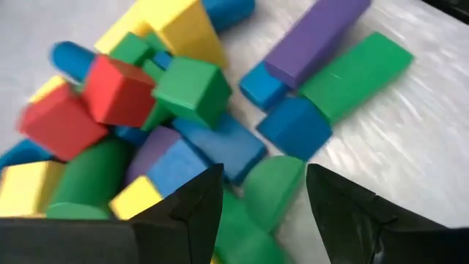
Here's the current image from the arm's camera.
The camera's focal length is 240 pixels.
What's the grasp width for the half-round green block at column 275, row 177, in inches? 1 inch wide.
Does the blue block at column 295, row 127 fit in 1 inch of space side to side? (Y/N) N
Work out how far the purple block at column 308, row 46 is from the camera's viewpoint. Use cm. It's about 14 centimeters away.
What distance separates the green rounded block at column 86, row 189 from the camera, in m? It's roughly 0.13 meters from the lens.
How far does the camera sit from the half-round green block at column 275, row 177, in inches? Around 5 inches.
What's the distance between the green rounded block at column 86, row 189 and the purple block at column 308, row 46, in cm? My estimate is 15 centimeters.
